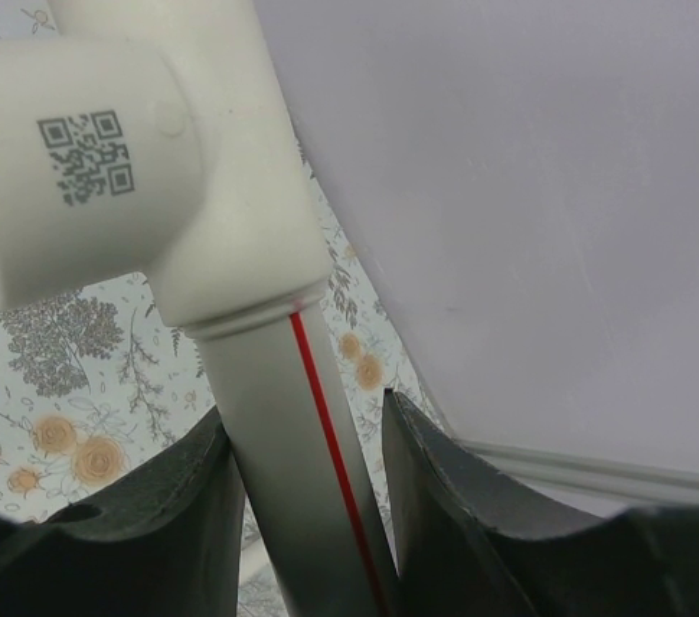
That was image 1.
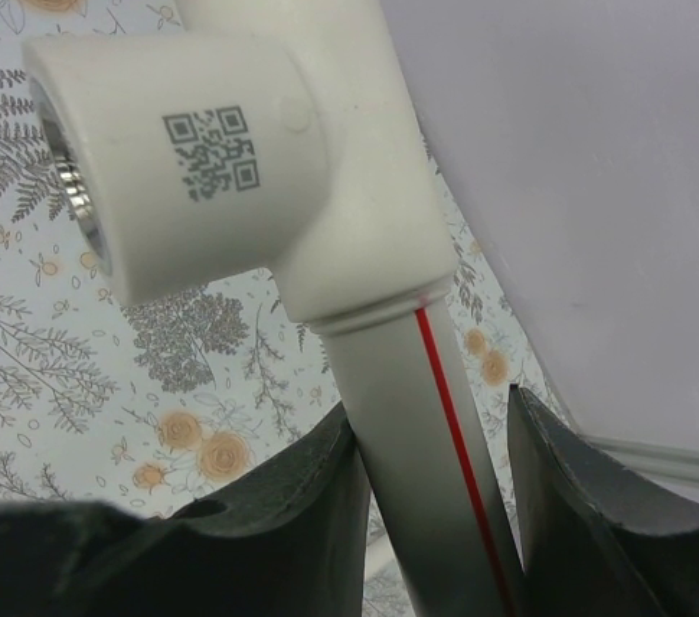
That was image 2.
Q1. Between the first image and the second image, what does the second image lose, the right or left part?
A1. right

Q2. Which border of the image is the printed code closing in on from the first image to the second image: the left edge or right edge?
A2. right edge

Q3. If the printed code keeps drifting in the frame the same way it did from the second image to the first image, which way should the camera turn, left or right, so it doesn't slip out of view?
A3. left

